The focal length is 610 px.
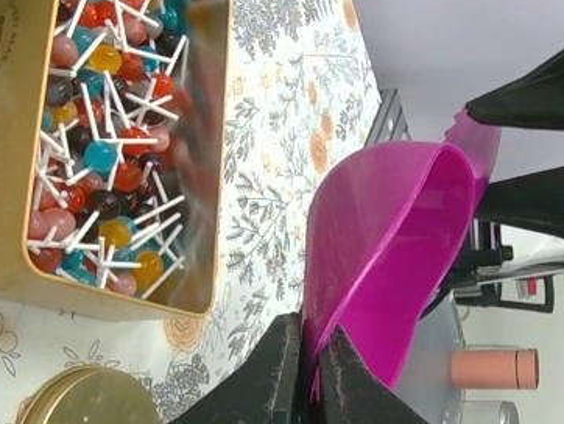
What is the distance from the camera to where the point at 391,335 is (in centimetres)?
18.1

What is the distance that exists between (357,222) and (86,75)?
0.646 feet

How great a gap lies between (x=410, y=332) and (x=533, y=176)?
0.384ft

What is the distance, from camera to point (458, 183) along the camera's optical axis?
0.625 feet

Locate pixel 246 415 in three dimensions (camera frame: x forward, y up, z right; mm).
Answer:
(84, -28, -5)

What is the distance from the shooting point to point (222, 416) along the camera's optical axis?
84 mm

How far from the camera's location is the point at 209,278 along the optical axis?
304 mm

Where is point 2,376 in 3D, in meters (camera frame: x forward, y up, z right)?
(0.249, -0.067, -0.113)

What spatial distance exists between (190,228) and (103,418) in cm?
10.2

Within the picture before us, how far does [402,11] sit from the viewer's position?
0.757 metres

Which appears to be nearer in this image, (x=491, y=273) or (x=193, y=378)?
(x=193, y=378)

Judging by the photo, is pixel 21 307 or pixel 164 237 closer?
pixel 21 307

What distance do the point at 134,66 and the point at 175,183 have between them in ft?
0.202

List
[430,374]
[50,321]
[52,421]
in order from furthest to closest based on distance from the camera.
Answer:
[430,374], [50,321], [52,421]

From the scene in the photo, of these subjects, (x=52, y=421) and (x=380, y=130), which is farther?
(x=380, y=130)

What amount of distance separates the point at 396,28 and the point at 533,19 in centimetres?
16.2

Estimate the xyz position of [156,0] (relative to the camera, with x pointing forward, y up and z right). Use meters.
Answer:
(0.343, 0.114, -0.067)

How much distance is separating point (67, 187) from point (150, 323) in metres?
0.094

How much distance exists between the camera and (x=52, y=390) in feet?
0.866

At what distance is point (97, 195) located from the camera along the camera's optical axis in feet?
0.926

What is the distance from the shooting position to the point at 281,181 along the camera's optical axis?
49.7 cm

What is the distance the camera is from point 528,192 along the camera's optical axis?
25.4cm

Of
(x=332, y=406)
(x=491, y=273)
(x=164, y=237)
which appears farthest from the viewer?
(x=491, y=273)
